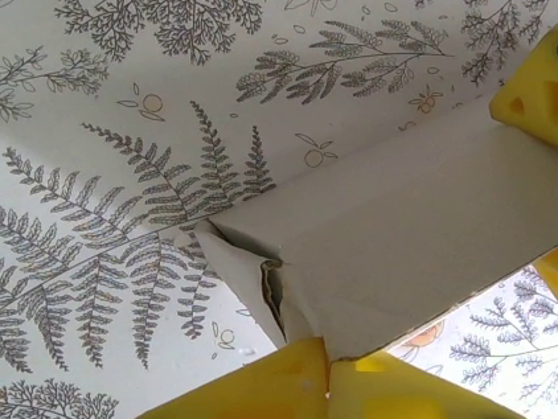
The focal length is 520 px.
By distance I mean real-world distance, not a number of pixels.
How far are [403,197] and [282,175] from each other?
12.7 centimetres

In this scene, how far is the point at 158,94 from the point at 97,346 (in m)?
0.106

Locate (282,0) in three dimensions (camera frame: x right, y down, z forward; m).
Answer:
(0.001, -0.092, 0.223)

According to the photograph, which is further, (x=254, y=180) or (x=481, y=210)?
(x=254, y=180)

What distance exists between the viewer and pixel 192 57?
215 millimetres

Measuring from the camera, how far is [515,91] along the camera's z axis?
104 millimetres

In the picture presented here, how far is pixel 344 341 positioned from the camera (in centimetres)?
8.7

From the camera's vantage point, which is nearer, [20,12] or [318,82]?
[20,12]

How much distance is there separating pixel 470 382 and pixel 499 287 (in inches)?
2.06

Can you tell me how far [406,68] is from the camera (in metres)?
0.242

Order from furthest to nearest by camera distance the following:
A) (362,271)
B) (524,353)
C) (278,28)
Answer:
(524,353)
(278,28)
(362,271)

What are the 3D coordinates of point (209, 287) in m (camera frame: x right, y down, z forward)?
(-0.029, 0.033, 0.227)

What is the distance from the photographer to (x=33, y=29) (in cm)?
19.9

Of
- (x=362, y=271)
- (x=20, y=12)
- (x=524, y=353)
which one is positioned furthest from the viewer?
(x=524, y=353)

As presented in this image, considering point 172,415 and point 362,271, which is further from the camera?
point 362,271

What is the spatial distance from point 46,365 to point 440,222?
177mm

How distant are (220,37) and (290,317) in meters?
0.149

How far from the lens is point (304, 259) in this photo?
0.334 ft

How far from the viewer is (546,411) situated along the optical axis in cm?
28.6

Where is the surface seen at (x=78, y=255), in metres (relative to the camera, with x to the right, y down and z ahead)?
(-0.079, 0.018, 0.212)

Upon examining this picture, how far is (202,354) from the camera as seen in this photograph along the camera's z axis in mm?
230

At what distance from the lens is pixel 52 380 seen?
214 mm

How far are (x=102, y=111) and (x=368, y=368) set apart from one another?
0.165 metres
